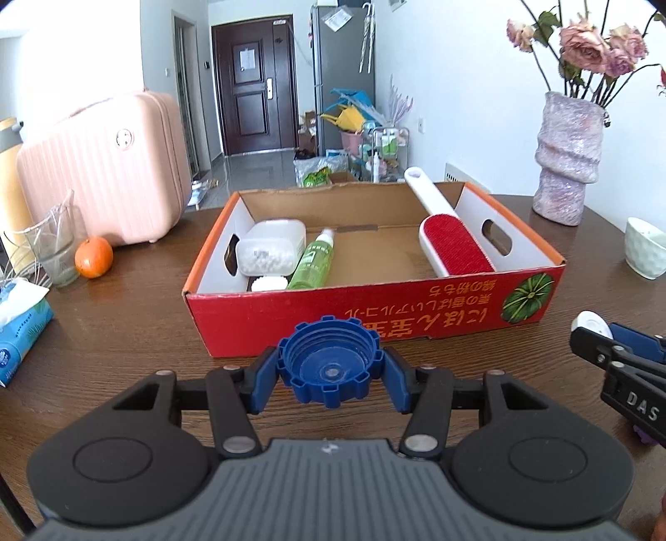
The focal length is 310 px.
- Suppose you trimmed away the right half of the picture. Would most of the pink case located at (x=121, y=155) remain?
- yes
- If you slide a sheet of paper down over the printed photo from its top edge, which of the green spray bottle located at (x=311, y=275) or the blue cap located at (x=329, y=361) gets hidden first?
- the green spray bottle
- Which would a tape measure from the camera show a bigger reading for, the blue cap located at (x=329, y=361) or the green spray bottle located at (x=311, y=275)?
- the green spray bottle
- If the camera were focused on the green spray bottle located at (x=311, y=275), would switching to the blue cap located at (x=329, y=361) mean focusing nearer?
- yes
